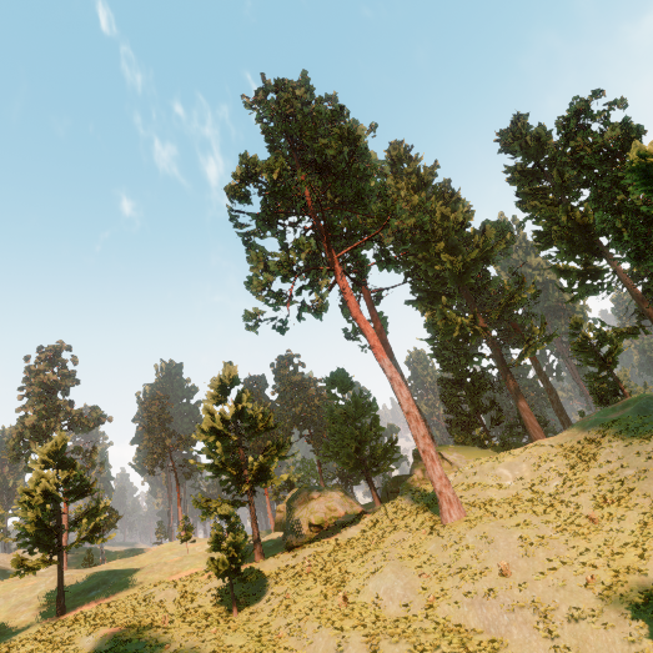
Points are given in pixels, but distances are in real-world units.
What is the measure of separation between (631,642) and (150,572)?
118ft

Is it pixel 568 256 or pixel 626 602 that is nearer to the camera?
pixel 626 602

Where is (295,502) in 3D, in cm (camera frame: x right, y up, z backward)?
(-273, -1556, -3522)

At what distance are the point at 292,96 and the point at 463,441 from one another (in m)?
47.0

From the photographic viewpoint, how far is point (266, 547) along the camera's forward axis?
3817 cm

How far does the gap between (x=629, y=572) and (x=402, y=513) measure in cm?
1560

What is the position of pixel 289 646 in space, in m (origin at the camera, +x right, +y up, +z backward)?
(-1.82, -15.70, -19.52)

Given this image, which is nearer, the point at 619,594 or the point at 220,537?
the point at 619,594

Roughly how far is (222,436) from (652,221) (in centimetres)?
3442

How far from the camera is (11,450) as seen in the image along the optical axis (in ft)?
187

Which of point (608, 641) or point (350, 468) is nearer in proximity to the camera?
point (608, 641)

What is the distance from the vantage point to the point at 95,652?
2239 centimetres

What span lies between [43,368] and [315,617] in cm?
6295

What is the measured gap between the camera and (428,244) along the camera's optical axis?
53.0 meters

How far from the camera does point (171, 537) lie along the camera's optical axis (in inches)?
3066

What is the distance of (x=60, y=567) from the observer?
31880 millimetres

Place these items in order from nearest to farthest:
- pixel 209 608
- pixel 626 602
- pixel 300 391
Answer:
pixel 626 602
pixel 209 608
pixel 300 391

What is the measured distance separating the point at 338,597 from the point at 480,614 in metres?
7.42

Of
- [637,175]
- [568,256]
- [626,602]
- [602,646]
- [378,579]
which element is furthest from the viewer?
[568,256]

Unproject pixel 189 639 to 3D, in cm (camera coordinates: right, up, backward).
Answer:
(-748, -1711, -2174)

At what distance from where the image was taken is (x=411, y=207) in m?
58.7

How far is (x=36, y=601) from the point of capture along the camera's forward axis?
116 ft

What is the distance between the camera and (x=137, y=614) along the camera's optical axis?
26.6m
